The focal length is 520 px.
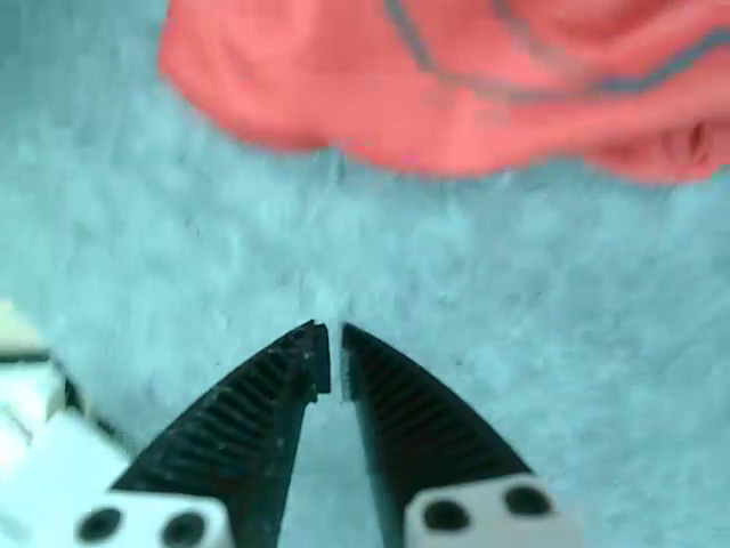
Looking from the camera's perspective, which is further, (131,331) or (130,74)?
(131,331)

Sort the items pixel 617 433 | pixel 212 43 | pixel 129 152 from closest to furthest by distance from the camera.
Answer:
pixel 212 43 → pixel 129 152 → pixel 617 433

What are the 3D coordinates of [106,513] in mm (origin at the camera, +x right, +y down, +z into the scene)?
(-36, 35, 74)

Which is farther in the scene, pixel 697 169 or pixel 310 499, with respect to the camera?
pixel 310 499

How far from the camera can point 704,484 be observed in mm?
224

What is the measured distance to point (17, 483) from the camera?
212mm

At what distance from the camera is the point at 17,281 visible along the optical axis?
210 mm

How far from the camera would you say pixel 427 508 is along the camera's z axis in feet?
0.247

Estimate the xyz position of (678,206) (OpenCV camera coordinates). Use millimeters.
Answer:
(99, -19, 162)

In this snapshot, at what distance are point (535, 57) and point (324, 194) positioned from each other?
0.255 feet

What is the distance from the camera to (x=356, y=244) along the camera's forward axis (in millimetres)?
189

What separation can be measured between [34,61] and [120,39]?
31mm

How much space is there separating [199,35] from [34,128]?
2.81 inches

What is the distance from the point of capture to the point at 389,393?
0.349 feet

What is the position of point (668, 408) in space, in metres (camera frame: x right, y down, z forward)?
(0.121, 0.055, 0.203)

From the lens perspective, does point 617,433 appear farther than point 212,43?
Yes

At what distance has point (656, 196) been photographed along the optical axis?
161 mm

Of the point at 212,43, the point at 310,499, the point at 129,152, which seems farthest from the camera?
the point at 310,499

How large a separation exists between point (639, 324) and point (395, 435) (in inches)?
5.07

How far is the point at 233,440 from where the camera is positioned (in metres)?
0.093

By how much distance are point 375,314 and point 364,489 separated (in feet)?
0.356

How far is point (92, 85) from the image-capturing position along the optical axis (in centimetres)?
16.7

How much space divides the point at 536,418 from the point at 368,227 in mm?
107
